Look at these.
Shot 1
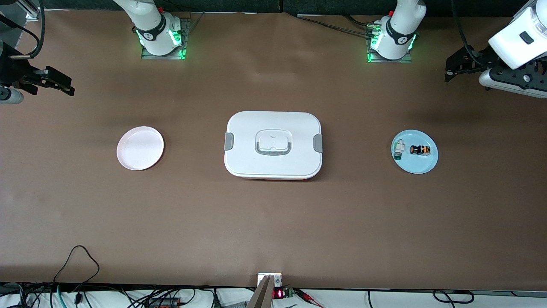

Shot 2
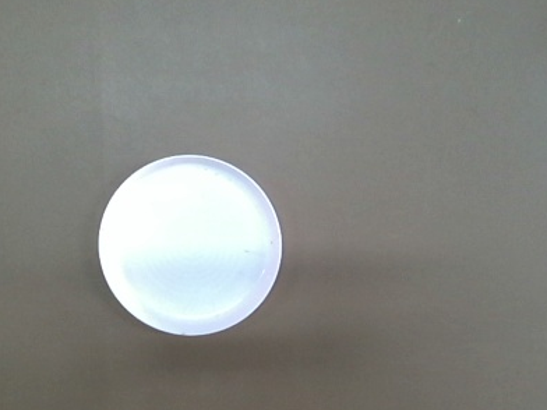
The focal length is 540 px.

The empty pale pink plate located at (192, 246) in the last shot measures 18.4 cm across.
